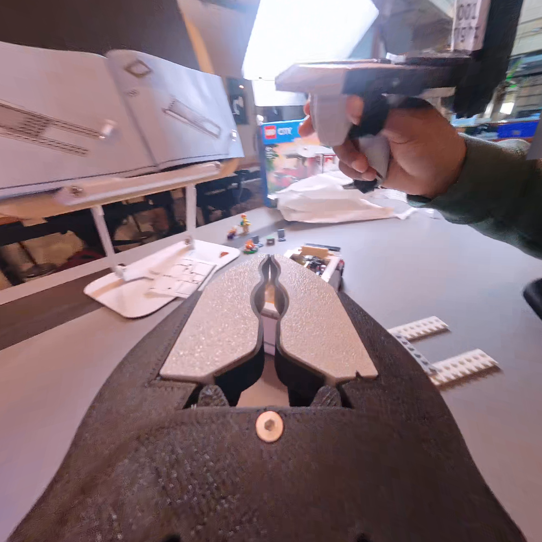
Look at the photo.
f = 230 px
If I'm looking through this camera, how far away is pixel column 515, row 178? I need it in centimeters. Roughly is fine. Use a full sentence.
The estimated depth of pixel column 515, row 178 from the camera is 21 centimetres.
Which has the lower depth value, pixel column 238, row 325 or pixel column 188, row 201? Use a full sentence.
Between pixel column 238, row 325 and pixel column 188, row 201, the lens is nearest to pixel column 238, row 325.
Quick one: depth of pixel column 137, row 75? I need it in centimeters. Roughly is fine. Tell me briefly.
Pixel column 137, row 75 sits 27 centimetres from the camera.
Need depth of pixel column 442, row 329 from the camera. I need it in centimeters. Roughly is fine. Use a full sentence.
The distance between the lens and pixel column 442, row 329 is 24 centimetres.
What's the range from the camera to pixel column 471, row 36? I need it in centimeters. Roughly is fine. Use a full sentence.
Pixel column 471, row 36 has a depth from the camera of 17 centimetres.
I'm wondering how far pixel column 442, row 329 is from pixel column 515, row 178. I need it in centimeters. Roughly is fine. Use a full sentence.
The direct distance between pixel column 515, row 178 and pixel column 442, row 329 works out to 16 centimetres.
